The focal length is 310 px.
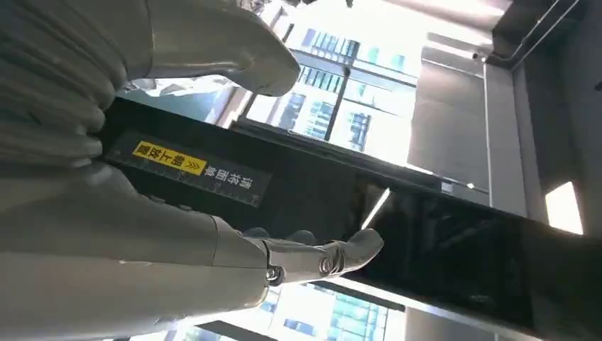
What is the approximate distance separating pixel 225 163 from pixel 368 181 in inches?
7.53

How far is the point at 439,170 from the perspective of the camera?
2.889 m

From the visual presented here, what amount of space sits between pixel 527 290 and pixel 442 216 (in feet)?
0.409

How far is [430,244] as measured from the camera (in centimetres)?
37.8

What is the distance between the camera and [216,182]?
0.389 metres

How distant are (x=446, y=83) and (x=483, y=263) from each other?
11.498 ft

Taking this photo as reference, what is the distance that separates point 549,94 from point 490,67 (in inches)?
26.54

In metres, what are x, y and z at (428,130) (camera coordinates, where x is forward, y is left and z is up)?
(3.100, -1.273, 0.432)

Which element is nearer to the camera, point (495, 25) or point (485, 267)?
point (485, 267)

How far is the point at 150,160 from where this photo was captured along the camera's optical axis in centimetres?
39.5

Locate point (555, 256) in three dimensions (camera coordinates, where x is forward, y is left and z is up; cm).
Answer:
(38.4, -31.9, -10.5)

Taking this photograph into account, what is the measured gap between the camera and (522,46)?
3.176m

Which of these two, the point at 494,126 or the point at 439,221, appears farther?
the point at 494,126

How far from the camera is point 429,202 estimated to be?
40.4 centimetres

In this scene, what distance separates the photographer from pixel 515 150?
2.853m

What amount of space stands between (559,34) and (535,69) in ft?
1.171

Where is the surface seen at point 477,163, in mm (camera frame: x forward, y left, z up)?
(2912, -1667, 89)

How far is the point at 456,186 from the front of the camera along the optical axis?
283.9 centimetres

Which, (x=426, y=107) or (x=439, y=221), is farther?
(x=426, y=107)

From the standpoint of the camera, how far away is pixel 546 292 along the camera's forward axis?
36.0 centimetres

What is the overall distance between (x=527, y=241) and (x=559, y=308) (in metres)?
0.079
